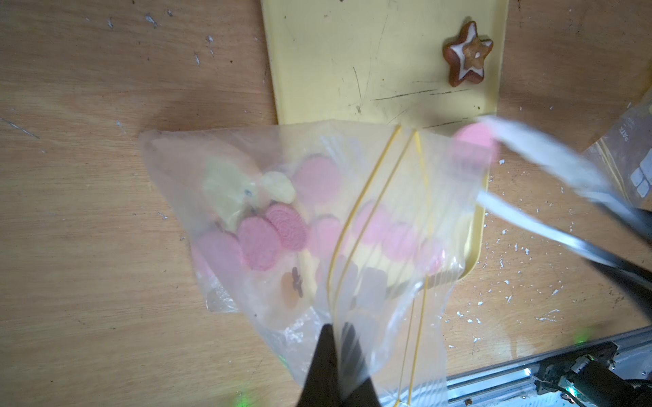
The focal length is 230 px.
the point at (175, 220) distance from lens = 19.6 cm
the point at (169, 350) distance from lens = 22.5 cm
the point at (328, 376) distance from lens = 6.8 cm
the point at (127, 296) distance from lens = 20.1 cm
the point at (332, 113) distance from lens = 20.8 cm
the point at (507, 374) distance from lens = 40.0 cm
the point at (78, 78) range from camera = 15.6 cm
